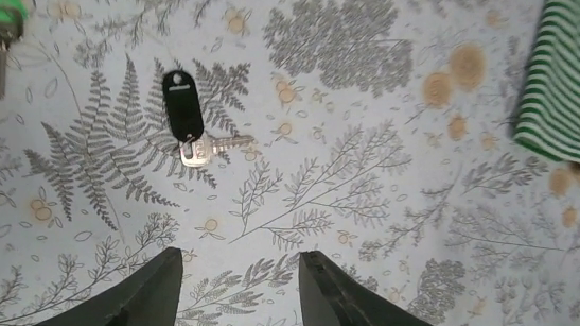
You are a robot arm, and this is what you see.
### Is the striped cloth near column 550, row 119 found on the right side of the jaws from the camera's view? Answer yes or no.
yes

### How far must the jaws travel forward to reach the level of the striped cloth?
about 22.1 centimeters

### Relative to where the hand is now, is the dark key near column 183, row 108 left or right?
left

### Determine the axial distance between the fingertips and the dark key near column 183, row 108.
about 14.3 centimeters

